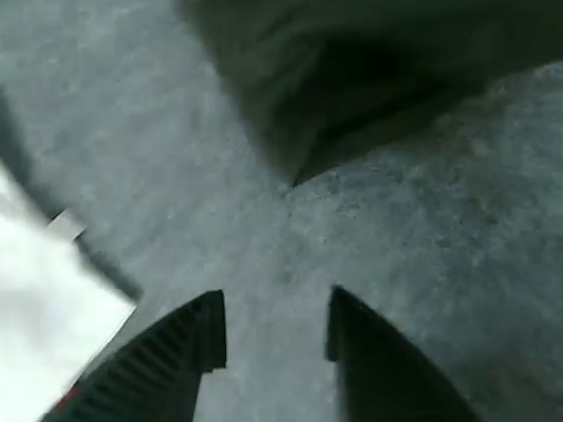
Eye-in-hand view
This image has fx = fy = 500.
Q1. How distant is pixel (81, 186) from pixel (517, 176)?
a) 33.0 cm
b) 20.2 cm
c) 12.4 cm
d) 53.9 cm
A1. b

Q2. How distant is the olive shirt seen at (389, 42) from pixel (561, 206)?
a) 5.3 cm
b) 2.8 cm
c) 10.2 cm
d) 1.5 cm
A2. c

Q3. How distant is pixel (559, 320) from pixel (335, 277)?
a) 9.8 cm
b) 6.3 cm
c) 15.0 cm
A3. a

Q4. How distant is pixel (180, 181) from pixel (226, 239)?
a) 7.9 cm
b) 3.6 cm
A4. b

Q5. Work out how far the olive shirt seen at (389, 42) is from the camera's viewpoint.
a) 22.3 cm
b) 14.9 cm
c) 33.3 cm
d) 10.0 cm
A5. a

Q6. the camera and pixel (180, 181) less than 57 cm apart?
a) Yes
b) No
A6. a

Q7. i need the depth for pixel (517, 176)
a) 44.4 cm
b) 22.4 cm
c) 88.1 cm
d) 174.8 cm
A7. b

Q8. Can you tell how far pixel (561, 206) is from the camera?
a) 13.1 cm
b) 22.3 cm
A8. b

